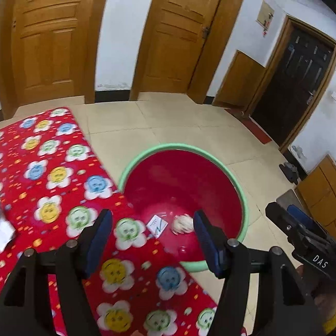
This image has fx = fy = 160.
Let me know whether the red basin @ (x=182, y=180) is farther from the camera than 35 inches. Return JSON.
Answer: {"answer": false}
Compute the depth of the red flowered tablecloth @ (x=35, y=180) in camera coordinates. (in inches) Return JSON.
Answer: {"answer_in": 6.4}
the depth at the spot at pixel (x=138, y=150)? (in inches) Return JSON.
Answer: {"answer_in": 41.9}
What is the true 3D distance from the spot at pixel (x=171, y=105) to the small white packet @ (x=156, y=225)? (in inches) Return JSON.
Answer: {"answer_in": 58.8}
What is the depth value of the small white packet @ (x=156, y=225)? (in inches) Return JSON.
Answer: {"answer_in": 17.3}
